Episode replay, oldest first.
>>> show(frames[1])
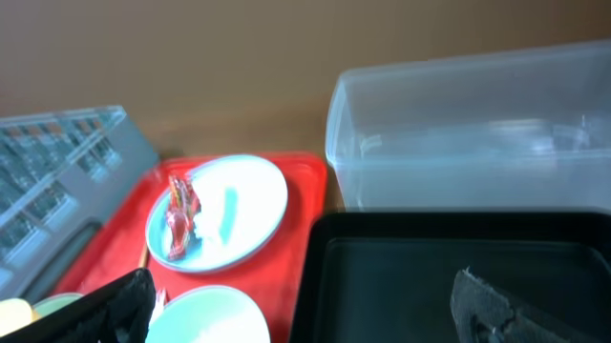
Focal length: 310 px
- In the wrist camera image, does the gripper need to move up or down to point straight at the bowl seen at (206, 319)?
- down
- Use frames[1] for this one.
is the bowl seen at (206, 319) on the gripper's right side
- no
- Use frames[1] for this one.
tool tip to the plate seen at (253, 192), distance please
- 331mm
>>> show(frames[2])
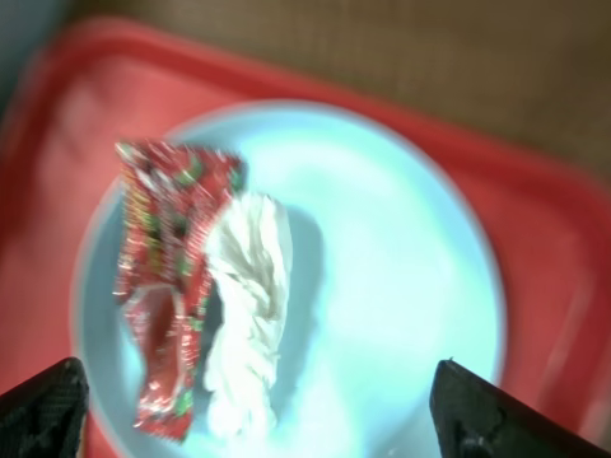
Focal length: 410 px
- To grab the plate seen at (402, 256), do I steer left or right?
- right
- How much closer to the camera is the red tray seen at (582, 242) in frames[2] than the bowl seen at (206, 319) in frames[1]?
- 88mm
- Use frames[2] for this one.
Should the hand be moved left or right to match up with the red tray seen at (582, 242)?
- right
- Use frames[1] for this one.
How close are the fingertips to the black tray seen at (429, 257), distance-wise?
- 247mm
